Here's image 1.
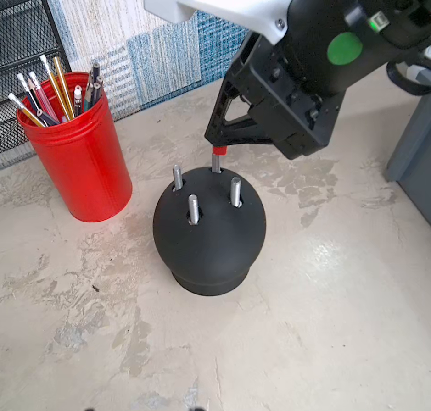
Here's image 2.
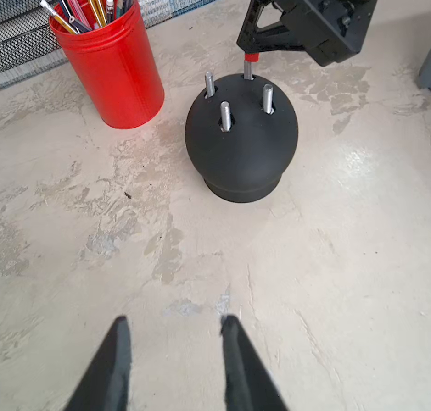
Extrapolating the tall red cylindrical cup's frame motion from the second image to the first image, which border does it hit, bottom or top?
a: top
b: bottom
b
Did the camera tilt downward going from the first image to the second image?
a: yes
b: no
a
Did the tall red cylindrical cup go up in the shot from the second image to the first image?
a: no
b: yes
a
